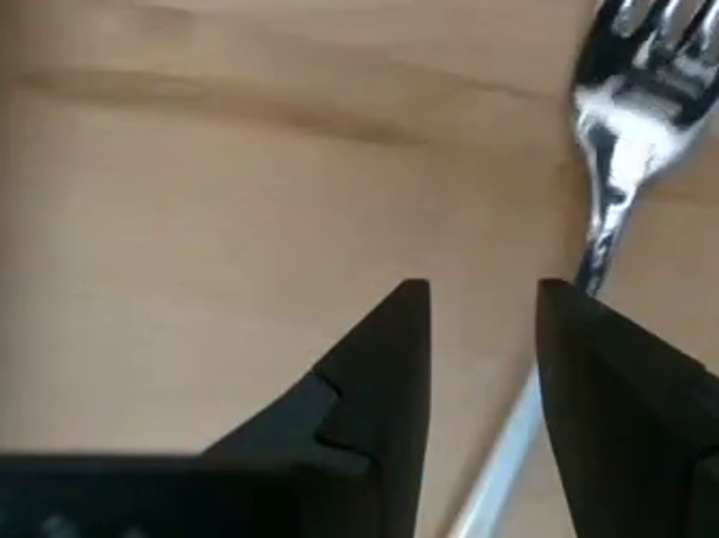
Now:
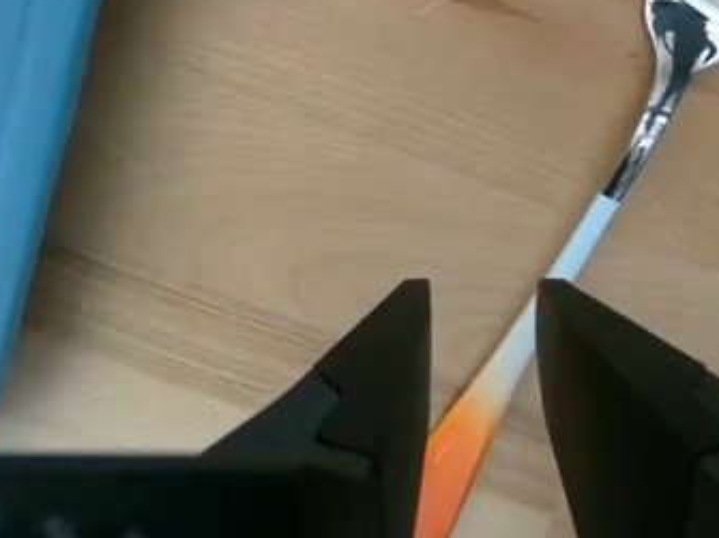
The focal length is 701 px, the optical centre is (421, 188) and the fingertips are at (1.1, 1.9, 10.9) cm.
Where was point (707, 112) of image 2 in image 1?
[663, 220]
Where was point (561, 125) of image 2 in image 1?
[494, 259]
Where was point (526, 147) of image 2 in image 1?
[455, 290]
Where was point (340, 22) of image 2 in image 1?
[206, 181]
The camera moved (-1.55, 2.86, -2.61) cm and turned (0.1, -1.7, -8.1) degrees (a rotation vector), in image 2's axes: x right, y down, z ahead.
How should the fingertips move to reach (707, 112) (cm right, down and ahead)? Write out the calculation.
In image 1: (663, 220)
Lens distortion: small
Corrected for the turn = (663, 220) rotated by (-0.1, 1.7, 8.1) degrees = (679, 257)
Parallax in y = 257 − 112 = 145 px
Pixels from centre = 257 − 188 = 69 px
Depth = (focal length × move down − pixels from centre × move ahead) ÷ parallax = (701 × 2.86 − 69 × (-2.61)) ÷ 145 = (2004.86 − (-180.09)) ÷ 145 = 2184.95 ÷ 145 = 15.1 cm
Right of the camera = (x − centre x) × depth ÷ focal length = (707 − 421) × 15.1 ÷ 701 = 6.2 cm
Down from the camera = (y − centre y) × depth ÷ focal length = (112 − 188) × 15.1 ÷ 701 = -1.6 cm
From the fingertips = (right, down, depth) − fingertips = (6.2, -1.6, 15.1) − (1.1, 1.9, 10.9) = (5.1, -3.5, 4.2) cm
Between the fingers? no
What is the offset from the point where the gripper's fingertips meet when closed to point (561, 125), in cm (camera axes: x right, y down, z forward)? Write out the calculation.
In image 1: (494, 259)
Lens distortion: small
Corrected for the turn = (494, 259) rotated by (-0.1, 1.7, 8.1) degrees = (504, 272)
Parallax in y = 272 − 125 = 147 px
Pixels from centre = 272 − 188 = 84 px
Depth = (focal length × move down − pixels from centre × move ahead) ÷ parallax = (701 × 2.86 − 84 × (-2.61)) ÷ 147 = (2004.86 − (-219.24)) ÷ 147 = 2224.1 ÷ 147 = 15.1 cm
Right of the camera = (x − centre x) × depth ÷ focal length = (561 − 421) × 15.1 ÷ 701 = 3.0 cm
Down from the camera = (y − centre y) × depth ÷ focal length = (125 − 188) × 15.1 ÷ 701 = -1.4 cm
From the fingertips = (right, down, depth) − fingertips = (3.0, -1.4, 15.1) − (1.1, 1.9, 10.9) = (1.9, -3.3, 4.2) cm
Between the fingers? no
